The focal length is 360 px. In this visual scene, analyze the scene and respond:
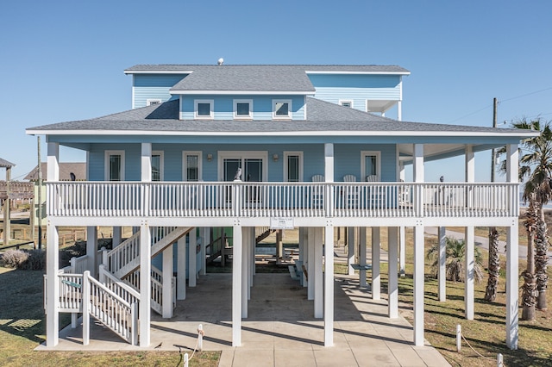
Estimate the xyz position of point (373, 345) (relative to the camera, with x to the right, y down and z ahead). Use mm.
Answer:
(3153, 5209, 11664)

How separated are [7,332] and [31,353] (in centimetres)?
248

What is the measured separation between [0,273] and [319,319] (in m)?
18.6

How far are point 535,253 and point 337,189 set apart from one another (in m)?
9.23

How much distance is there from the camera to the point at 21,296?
16.5 metres

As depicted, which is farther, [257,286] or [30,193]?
[30,193]

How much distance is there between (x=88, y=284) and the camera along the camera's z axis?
11750mm

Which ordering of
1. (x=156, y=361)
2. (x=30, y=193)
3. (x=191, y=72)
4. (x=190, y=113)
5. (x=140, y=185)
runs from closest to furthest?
(x=156, y=361)
(x=140, y=185)
(x=190, y=113)
(x=191, y=72)
(x=30, y=193)

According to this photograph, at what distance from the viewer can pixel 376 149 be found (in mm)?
14930

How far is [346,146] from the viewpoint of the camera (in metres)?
14.9

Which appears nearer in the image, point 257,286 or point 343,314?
point 343,314

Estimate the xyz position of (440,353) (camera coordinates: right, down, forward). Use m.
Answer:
(5.02, 5.20, 11.05)

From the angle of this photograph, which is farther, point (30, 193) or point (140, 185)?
point (30, 193)

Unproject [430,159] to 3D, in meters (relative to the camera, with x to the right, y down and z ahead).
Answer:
(8.70, -1.33, 20.34)

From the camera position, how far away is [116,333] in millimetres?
11789

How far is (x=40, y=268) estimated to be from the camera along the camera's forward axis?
21891 millimetres

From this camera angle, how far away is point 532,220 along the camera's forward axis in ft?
45.8

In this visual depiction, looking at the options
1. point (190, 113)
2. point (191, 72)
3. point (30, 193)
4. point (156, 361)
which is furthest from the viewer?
point (30, 193)

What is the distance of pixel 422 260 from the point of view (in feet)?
38.8

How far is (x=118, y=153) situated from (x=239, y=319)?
8.45m

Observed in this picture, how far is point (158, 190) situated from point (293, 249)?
20249 millimetres

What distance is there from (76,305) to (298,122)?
393 inches

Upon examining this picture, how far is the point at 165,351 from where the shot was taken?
1104 centimetres
